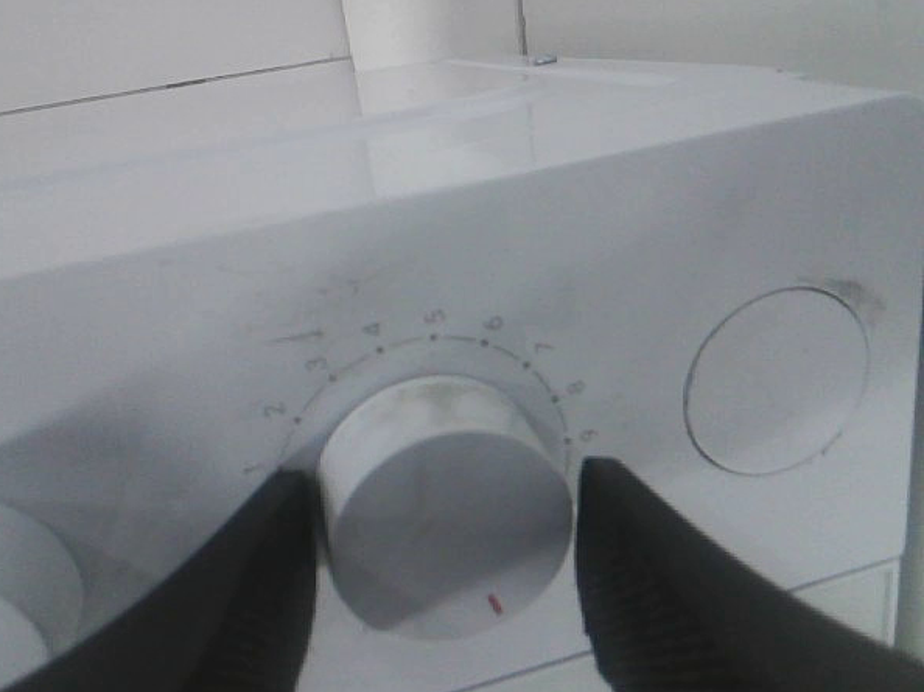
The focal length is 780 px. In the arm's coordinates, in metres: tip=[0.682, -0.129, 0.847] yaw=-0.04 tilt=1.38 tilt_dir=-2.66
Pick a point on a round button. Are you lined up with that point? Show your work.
Round button: at (777, 380)
Where the gripper would land if lowered vertically: (428, 522)
Offset right in the image ≈ -0.010 m (measured parallel to the ground, though from here the point appears right of the landing spot)
Offset up in the image ≈ 0.005 m
Image right, in the arm's axes = (cos(yaw), sin(yaw)) = (cos(-0.04), sin(-0.04)) = (0.999, -0.040)
Image up, in the arm's axes = (-sin(yaw), cos(yaw)) = (0.040, 0.999)
Move = offset right × image right + offset up × image up = -0.010 × (0.999, -0.040) + 0.005 × (0.040, 0.999) = (-0.010, 0.005) m
New position = tip + move = (0.682, -0.129) + (-0.010, 0.005) = (0.672, -0.124) m
Length of the move = √((-0.010)² + 0.005²) = 0.011 m
Lined up (within 0.02 m)? 0.011 < 0.02, so yes
